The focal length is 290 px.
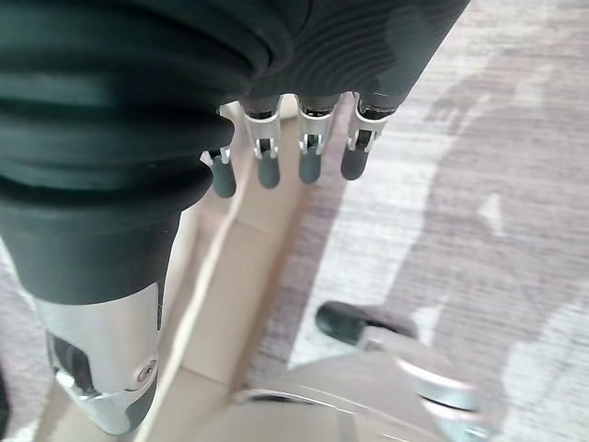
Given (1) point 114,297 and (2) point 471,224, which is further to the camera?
(2) point 471,224

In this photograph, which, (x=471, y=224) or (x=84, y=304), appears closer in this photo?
(x=84, y=304)

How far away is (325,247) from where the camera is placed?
66.3 centimetres

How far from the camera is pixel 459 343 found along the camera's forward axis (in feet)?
1.853

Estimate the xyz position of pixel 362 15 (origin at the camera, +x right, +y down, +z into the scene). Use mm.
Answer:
(19, -51, 67)

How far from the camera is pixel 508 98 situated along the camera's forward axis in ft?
2.214

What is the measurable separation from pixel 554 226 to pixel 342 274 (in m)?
0.437

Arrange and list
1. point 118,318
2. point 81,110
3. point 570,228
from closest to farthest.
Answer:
point 81,110 → point 118,318 → point 570,228

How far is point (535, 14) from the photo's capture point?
2.362 feet

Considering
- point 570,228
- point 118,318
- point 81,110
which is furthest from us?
point 570,228

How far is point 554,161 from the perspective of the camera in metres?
0.620

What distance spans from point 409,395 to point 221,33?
0.518ft

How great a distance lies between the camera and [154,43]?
0.045m

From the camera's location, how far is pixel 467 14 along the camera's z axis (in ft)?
2.474

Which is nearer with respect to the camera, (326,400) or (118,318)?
(118,318)

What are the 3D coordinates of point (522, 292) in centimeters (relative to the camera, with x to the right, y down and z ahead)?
(47.7, 11.3, 56.6)

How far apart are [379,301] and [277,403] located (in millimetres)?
498

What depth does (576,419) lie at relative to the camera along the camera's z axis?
49.8 cm

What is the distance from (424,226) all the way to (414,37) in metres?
0.626

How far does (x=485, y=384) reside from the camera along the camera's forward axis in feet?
1.770

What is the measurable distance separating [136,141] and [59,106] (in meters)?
0.011

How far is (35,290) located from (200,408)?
40.6 cm

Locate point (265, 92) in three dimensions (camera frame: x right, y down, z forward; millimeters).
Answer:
(-5, -50, 103)
